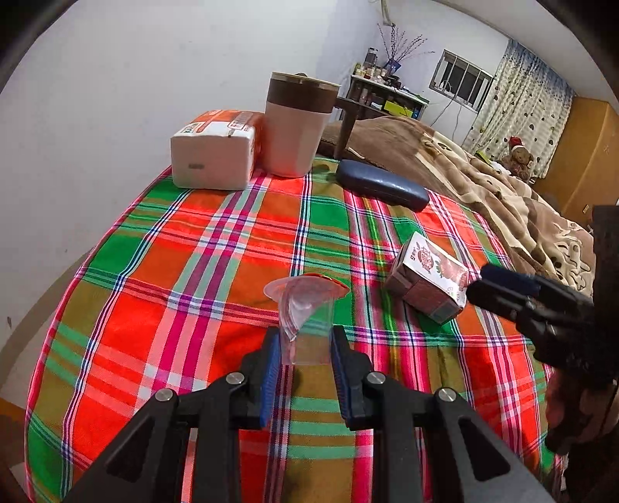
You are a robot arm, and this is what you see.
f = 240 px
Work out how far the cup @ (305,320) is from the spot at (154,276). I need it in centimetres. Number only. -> 12.5
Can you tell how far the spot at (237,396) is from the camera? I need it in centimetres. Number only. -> 7.3
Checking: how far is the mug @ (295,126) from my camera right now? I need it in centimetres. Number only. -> 24.4
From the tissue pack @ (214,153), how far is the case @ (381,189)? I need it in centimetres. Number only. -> 21.9
